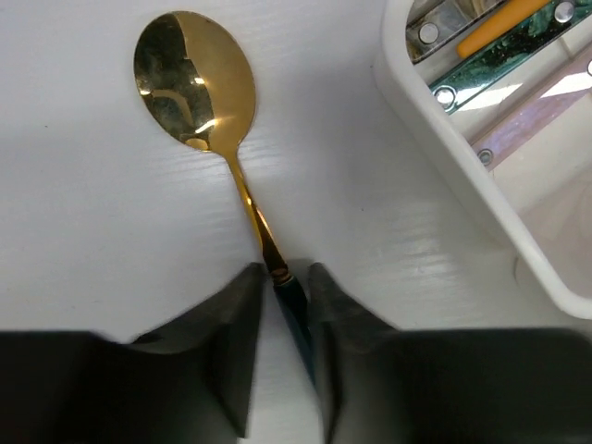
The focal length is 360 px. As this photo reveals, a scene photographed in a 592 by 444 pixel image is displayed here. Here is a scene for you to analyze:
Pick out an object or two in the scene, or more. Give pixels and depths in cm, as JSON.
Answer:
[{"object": "containers", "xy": [448, 175], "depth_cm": 13.6}, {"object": "gold spoon", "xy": [194, 83], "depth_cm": 12.8}]

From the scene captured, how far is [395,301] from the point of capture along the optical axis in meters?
0.154

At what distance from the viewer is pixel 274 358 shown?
6.34 inches

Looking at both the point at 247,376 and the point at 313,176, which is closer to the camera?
the point at 247,376

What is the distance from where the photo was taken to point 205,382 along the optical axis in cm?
6.7

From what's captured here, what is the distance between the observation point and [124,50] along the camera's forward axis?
130 mm

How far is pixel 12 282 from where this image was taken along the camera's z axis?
152mm

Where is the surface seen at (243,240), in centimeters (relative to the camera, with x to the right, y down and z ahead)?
(-2.2, 0.6, 14.7)

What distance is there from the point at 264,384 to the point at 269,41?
0.468 feet

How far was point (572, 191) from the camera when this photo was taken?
0.435 ft

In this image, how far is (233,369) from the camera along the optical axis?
92mm

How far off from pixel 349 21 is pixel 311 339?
123 millimetres

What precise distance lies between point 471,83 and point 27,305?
19.7 cm

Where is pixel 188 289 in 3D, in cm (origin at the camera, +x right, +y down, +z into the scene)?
(-4.7, 2.6, 15.2)

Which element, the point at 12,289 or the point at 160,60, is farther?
the point at 12,289

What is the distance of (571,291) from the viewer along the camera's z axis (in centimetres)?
9.3

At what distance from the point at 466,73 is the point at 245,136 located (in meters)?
0.081
